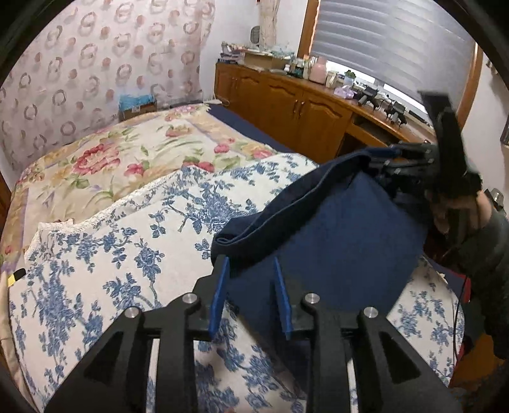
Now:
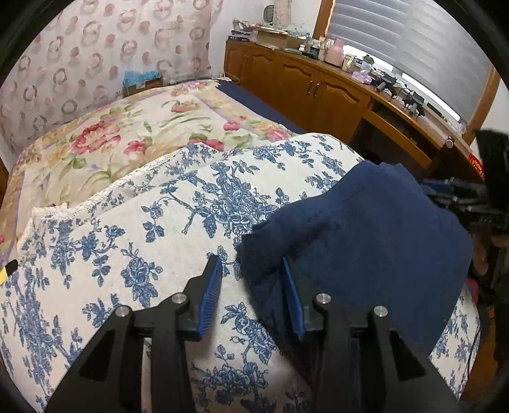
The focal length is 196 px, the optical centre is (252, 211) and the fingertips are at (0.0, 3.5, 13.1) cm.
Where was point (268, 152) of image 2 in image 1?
[242, 172]
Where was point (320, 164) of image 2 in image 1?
[285, 179]
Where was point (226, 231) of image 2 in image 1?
[208, 229]
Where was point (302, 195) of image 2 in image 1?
[266, 203]
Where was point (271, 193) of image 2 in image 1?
[242, 203]
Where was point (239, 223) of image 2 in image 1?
[217, 224]
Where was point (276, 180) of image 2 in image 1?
[247, 193]
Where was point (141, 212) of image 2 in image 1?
[148, 218]
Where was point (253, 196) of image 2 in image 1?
[229, 205]
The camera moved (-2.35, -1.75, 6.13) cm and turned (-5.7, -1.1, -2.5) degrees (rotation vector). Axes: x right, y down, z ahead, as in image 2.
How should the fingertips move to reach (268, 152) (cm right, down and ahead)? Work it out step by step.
Match in image 1: (242, 172)
Lens distortion: small
Corrected for the turn = (242, 172) rotated by (5.7, 1.1, 2.5) degrees = (248, 151)
Disparity in x = 248 - 268 = -20 px
Pixels from centre = 248 - 252 = -4 px
Depth = (focal length * move right - pixels from centre * move ahead) / disparity = (196 * (-2.35) - (-4) * 6.13) / (-20) = (-460.6 - (-24.52)) / (-20) = -436.08 / (-20) = 21.8 cm
Right of the camera ≈ 1.9 cm
Down from the camera ≈ -6.7 cm
Offset = (right, down, depth) - fingertips = (1.9, -6.7, 21.8) - (0.0, 3.5, 13.1) = (1.9, -10.2, 8.7) cm
Would closing now pinch that exact spot? no
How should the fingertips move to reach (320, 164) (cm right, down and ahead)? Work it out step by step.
Match in image 1: (285, 179)
Lens distortion: too large to triangulate
Depth ≈ 22.3 cm
Right of the camera ≈ 8.3 cm
Down from the camera ≈ -5.7 cm
Offset = (right, down, depth) - fingertips = (8.3, -5.7, 22.3) - (0.0, 3.5, 13.1) = (8.3, -9.2, 9.2) cm
Would closing now pinch that exact spot? no
